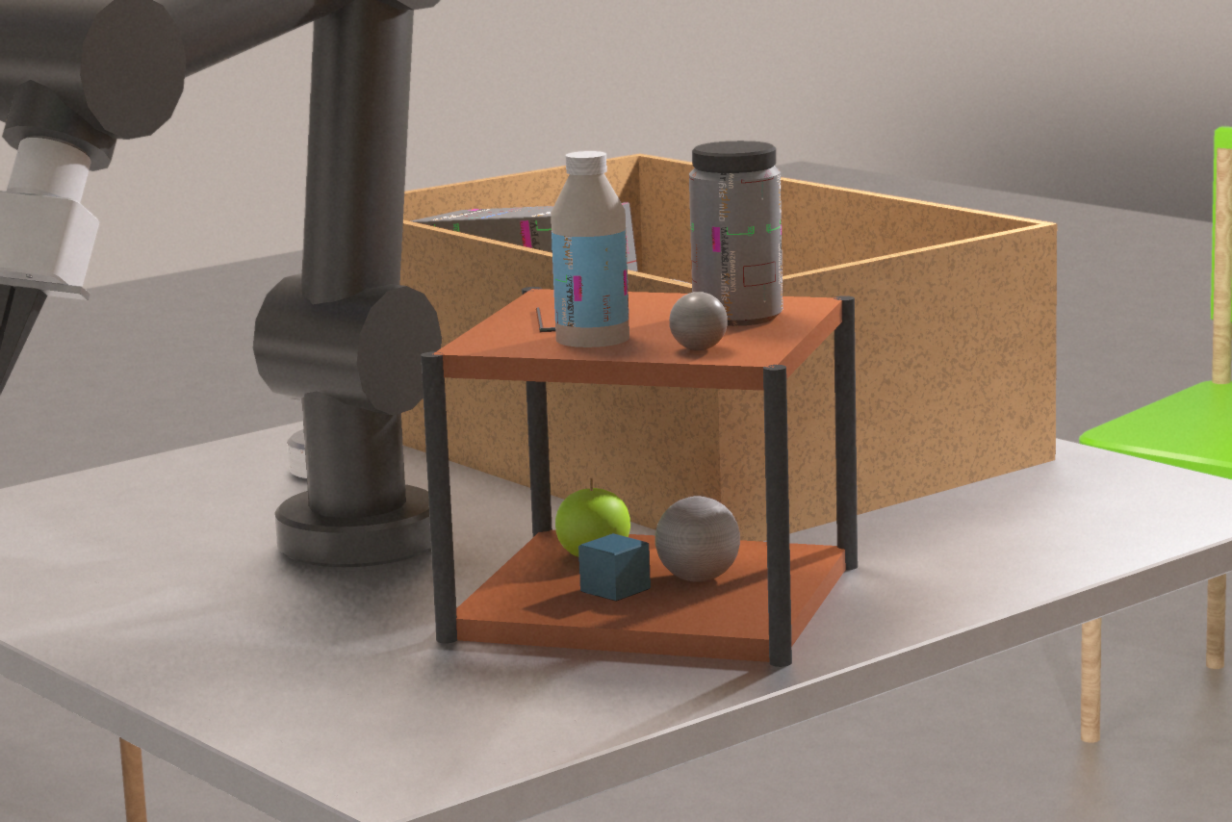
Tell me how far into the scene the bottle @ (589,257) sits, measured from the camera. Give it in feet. about 6.6 ft
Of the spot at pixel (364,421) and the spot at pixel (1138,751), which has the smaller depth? the spot at pixel (364,421)
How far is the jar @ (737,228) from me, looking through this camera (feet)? about 6.7 ft
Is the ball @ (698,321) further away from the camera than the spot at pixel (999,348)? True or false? false
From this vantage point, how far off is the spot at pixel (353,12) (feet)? about 7.2 ft
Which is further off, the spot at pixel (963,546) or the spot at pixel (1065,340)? the spot at pixel (1065,340)
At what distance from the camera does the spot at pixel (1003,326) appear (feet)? about 7.9 ft
